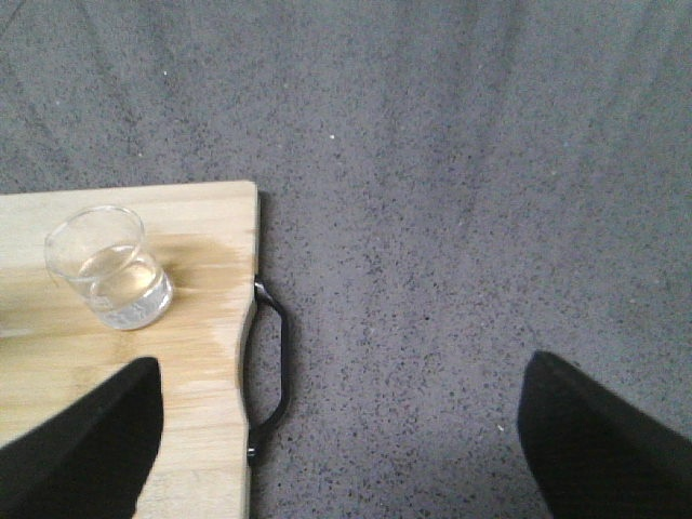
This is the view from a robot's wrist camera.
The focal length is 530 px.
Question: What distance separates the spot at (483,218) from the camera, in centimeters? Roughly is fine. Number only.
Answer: 38

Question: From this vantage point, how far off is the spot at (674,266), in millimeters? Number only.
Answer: 351

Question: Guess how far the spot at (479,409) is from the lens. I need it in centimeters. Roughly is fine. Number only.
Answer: 30

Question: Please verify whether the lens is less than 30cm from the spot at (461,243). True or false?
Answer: false

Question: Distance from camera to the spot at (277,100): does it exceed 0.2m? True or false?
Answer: true

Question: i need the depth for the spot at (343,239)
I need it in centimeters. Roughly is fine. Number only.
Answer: 37

